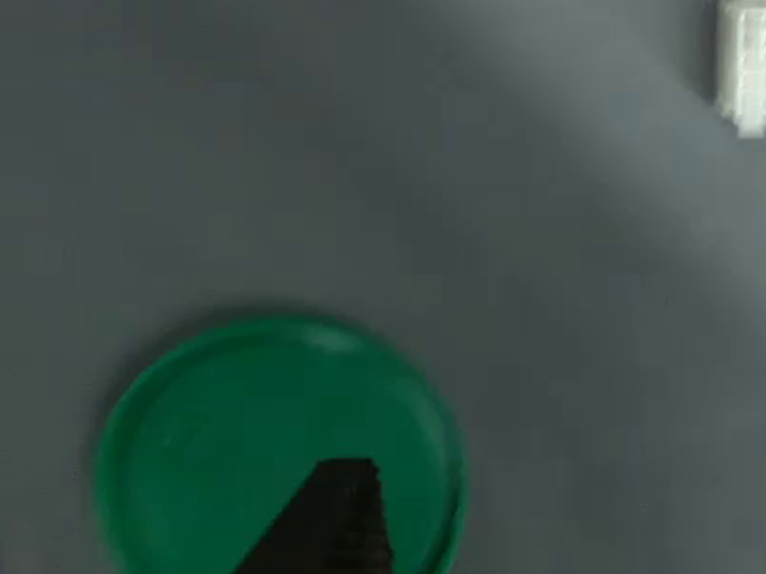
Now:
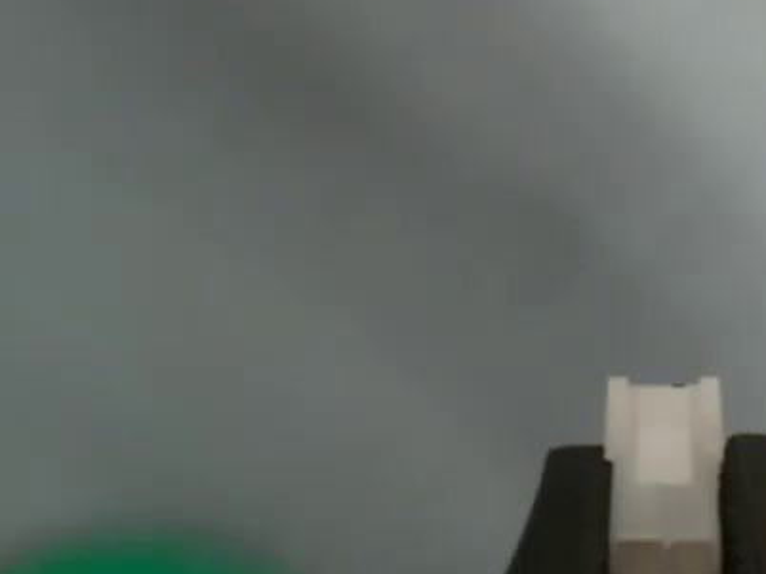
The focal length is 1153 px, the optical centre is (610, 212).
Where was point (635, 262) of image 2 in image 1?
[704, 88]
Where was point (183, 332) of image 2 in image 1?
[332, 149]
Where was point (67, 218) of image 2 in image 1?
[241, 49]
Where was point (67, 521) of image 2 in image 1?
[229, 314]
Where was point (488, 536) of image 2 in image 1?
[578, 329]
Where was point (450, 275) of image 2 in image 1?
[552, 100]
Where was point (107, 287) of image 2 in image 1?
[271, 109]
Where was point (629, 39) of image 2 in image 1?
out of view
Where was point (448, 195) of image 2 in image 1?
[552, 30]
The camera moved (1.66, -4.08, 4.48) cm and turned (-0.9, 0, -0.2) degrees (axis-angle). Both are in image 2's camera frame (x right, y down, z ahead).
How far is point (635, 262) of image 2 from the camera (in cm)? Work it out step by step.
In image 1: (704, 88)
Lens distortion: small
Without the rotation = (704, 88) rotated by (0.9, 0, 0.2) degrees = (705, 70)
Shift in y = 70 - 262 = -192 px
Pixels from centre = 70 - 212 = -142 px
Depth = (focal length · move down - pixels from centre · move ahead) / shift = (1153 · (-4.08) - (-142) · 4.48) / (-192) = (-4704.24 - (-636.16)) / (-192) = -4068.08 / (-192) = 21.2 cm
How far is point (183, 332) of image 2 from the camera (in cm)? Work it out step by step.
In image 1: (332, 149)
Lens distortion: small
Without the rotation = (332, 149) rotated by (0.9, 0, 0.2) degrees = (332, 130)
Shift in y = 130 - 332 = -202 px
Pixels from centre = 130 - 212 = -82 px
Depth = (focal length · move down - pixels from centre · move ahead) / shift = (1153 · (-4.08) - (-82) · 4.48) / (-202) = (-4704.24 - (-367.36)) / (-202) = -4336.88 / (-202) = 21.5 cm
